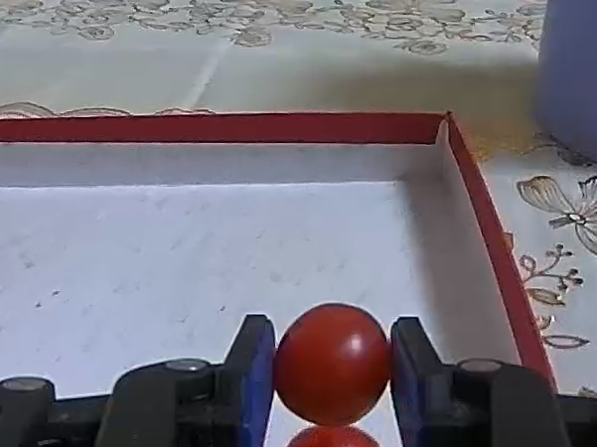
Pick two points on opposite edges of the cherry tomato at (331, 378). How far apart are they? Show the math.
Actual size ≈ 2.3 cm
Endpoints: (331, 303), (331, 424)
Size in pixels = 424 - 303 = 121 px
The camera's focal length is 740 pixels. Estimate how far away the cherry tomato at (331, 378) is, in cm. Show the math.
Depth = focal length * actual size / size in pixels = 740 * 2.3 / 121 = 14.1 cm
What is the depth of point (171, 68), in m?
0.47
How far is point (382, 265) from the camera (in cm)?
29.1
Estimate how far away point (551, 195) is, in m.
0.34
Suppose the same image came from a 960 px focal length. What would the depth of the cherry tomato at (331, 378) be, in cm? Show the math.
Depth = focal length * actual size / size in pixels = 960 * 2.3 / 121 = 18.2 cm
